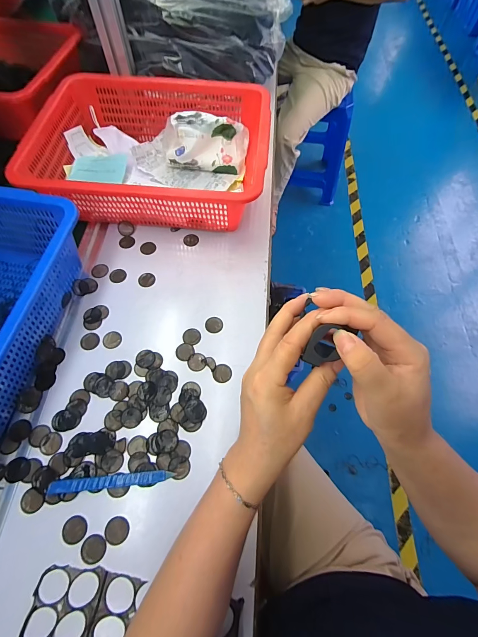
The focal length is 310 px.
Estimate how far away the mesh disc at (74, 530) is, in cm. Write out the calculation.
Edges: (74, 515), (74, 544)
True size across the line of sight ≈ 3.4 cm
Apparent size = 544 − 515 = 29 px
Depth = focal length × true size / apparent size = 310 × 3.4 / 29 = 36.3 cm
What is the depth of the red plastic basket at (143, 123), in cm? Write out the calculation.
Edges: (19, 141), (268, 160)
True size across the line of sight ≈ 46.5 cm
Apparent size = √((268 − 19)² + (160 − 141)²) = 250 px
Depth = focal length × true size / apparent size = 310 × 46.5 / 250 = 57.7 cm
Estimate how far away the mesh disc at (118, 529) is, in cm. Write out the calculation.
Edges: (117, 516), (117, 545)
True size across the line of sight ≈ 3.5 cm
Apparent size = 545 − 516 = 29 px
Depth = focal length × true size / apparent size = 310 × 3.5 / 29 = 37.4 cm
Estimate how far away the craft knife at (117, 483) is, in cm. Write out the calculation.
Edges: (47, 489), (174, 476)
True size across the line of sight ≈ 15.9 cm
Apparent size = √((174 − 47)² + (489 − 476)²) = 128 px
Depth = focal length × true size / apparent size = 310 × 15.9 / 128 = 38.5 cm
